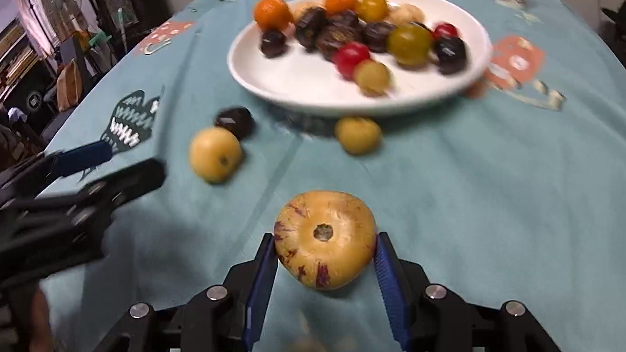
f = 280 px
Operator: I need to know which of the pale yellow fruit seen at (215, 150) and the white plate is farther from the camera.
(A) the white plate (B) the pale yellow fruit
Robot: A
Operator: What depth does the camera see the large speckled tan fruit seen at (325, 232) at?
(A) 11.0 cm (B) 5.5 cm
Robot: A
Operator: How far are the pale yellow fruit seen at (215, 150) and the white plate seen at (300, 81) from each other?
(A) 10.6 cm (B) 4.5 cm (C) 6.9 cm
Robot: A
